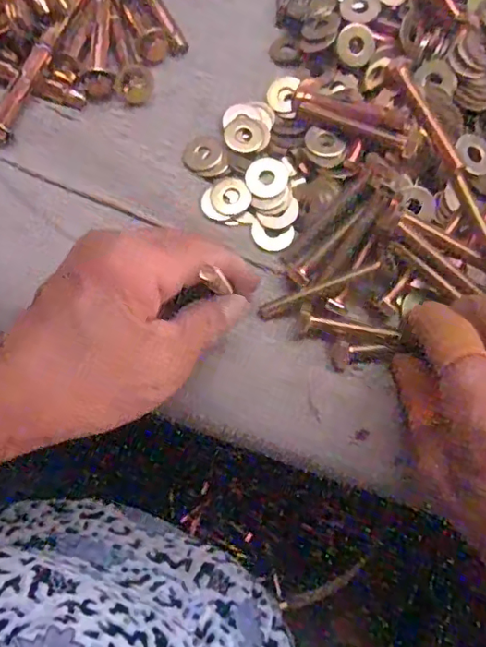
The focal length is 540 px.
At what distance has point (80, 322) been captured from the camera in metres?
0.189

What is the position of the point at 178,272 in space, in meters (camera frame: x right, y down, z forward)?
(-0.024, -0.019, 0.199)

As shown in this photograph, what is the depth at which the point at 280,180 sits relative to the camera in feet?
0.881

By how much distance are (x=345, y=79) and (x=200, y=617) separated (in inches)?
11.65

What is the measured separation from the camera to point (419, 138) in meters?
0.256

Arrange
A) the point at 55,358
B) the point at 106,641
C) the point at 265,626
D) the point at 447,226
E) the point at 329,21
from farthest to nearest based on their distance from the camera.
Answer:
1. the point at 265,626
2. the point at 329,21
3. the point at 447,226
4. the point at 106,641
5. the point at 55,358

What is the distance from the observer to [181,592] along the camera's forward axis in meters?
0.302

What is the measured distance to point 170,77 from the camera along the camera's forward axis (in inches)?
11.35

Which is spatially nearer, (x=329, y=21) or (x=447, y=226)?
(x=447, y=226)

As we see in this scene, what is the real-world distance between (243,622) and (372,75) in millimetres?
307

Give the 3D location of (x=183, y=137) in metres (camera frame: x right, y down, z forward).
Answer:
(-0.032, -0.101, 0.282)

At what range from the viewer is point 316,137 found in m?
0.270

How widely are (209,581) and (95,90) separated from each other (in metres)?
0.282

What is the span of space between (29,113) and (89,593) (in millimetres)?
235

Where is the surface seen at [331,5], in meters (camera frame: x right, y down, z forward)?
(0.048, -0.175, 0.285)

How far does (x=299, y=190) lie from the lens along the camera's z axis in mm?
269

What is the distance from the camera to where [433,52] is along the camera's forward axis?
26.2 cm

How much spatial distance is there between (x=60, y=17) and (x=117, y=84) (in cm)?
5.2

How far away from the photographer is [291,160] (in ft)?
0.902

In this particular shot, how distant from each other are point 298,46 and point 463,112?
9.7 centimetres

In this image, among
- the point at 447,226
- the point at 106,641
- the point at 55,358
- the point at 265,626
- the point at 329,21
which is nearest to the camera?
the point at 55,358
